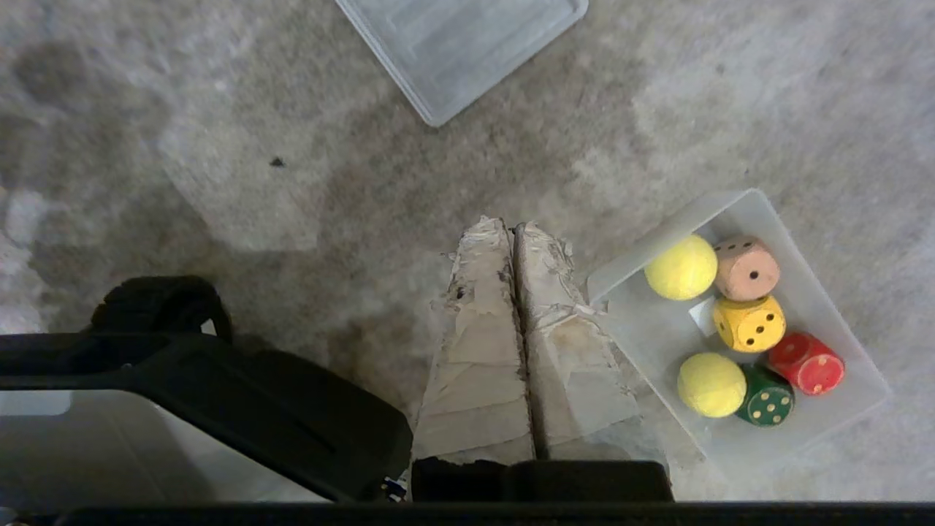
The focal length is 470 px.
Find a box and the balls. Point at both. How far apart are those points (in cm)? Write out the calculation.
Box: pixel (819, 424), depth ≈ 46.0 cm
Balls: pixel (681, 268), depth ≈ 42.4 cm
Offset across the image ≈ 22.0 cm
Depth offset = 46.0 − 42.4 = 3.6 cm
Distance = √(offset across the image² + depth offset²) = √(22.0² + 3.6²) = 22.3 cm
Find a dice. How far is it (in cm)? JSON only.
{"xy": [749, 324], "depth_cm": 44.2}
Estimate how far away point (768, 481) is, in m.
0.550
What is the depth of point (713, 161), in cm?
45.2
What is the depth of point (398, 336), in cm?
51.9
